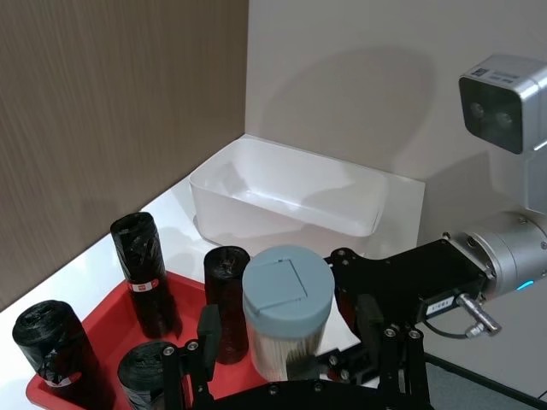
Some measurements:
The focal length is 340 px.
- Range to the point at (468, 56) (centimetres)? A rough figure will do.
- Around 65 centimetres.
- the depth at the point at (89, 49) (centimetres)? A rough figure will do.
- That's 44 centimetres.
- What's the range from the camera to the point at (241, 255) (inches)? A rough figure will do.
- 13 inches, roughly.
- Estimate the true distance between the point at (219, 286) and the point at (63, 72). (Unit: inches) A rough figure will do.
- Looks like 14 inches.
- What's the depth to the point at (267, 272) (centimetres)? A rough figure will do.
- Close to 18 centimetres.
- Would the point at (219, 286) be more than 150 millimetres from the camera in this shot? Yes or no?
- Yes.
